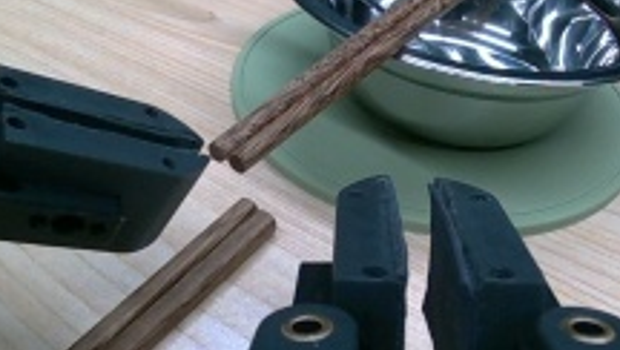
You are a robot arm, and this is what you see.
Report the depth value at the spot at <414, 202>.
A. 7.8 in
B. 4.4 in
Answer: A
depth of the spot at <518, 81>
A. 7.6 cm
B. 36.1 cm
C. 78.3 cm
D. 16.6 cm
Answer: D
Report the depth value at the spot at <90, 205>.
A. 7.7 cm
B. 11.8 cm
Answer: B
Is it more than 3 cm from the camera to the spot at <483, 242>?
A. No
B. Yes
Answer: B
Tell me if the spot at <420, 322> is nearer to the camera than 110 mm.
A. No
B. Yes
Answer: A
